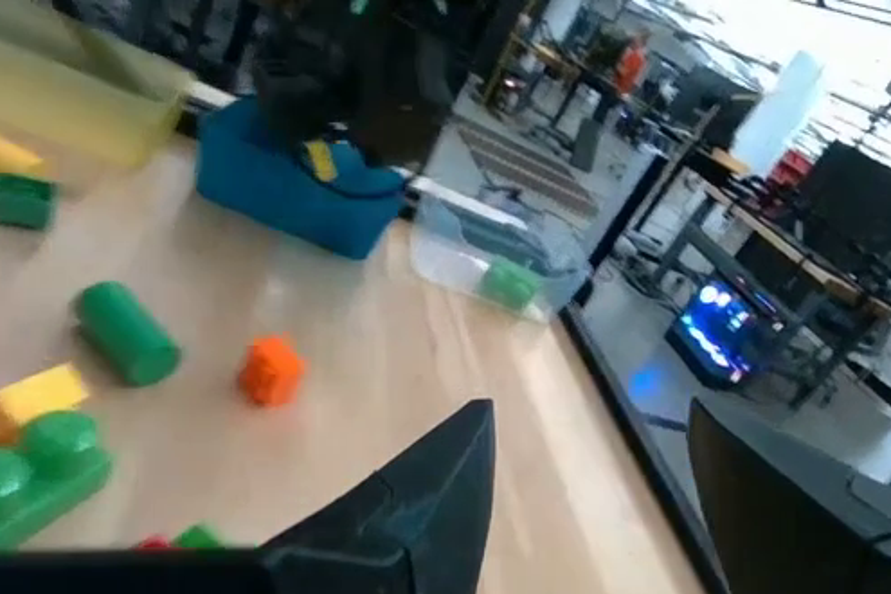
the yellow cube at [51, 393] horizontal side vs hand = left
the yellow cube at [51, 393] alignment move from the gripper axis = 23 cm to the left / 7 cm down
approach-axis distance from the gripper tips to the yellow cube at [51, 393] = 14 cm
